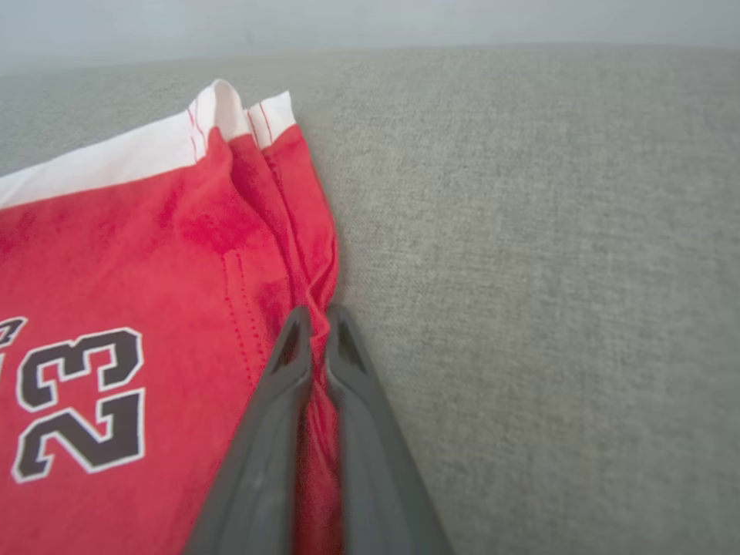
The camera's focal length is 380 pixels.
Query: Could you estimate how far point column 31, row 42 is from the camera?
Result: The depth is 38.7 cm.
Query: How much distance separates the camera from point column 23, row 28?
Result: Point column 23, row 28 sits about 37.3 cm away.
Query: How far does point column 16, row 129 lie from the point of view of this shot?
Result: I'd estimate 17.9 cm.
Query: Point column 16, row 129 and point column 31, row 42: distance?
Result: About 33.6 cm apart.
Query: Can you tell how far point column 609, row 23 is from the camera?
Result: 27.1 cm or so.
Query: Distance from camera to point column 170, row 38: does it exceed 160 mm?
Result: yes
